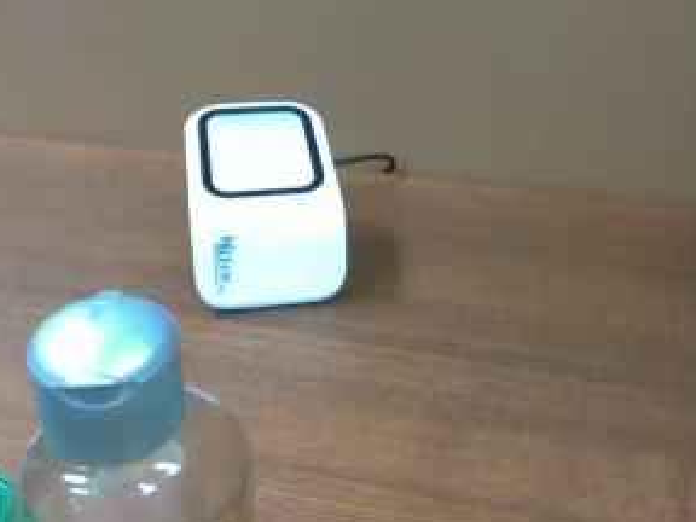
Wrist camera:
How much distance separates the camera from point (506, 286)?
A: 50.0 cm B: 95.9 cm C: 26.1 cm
A: 50.0 cm
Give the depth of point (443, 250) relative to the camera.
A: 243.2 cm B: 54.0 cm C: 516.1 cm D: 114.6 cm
B: 54.0 cm
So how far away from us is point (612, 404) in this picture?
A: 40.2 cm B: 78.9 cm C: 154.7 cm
A: 40.2 cm
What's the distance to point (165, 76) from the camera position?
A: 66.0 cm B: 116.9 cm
A: 66.0 cm
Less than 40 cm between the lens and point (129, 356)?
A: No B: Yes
B: Yes
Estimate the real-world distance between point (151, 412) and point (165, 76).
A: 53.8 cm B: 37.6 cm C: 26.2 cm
A: 53.8 cm
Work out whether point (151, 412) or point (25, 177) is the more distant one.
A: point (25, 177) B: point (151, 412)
A: point (25, 177)
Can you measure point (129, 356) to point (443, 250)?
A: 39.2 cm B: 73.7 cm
A: 39.2 cm
